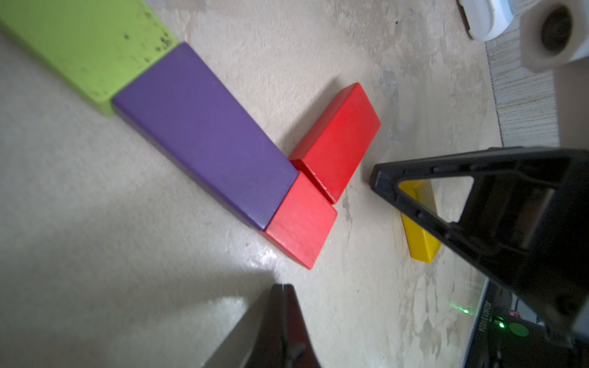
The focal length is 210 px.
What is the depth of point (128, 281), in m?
0.07
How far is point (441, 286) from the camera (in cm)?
20.1
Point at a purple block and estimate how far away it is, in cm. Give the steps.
Position in the image: (179, 105)
Edge pixels: (182, 168), (247, 112)
Span in the image = √((247 - 182)² + (168 - 112)²) = 86 px
Actual span ≈ 2.8 cm
Depth = focal length · actual span / span in the image = 210 · 2.8 / 86 = 6.8 cm
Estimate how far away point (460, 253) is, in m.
0.12
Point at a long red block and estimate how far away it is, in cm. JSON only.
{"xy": [328, 155], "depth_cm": 10.0}
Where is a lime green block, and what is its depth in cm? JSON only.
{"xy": [99, 41], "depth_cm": 5.4}
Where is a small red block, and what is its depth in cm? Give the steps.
Position in the image: (301, 224)
Edge pixels: (286, 251), (321, 194)
Span in the image = √((321 - 286)² + (251 - 194)²) = 67 px
Actual span ≈ 2.9 cm
Depth = focal length · actual span / span in the image = 210 · 2.9 / 67 = 9.1 cm
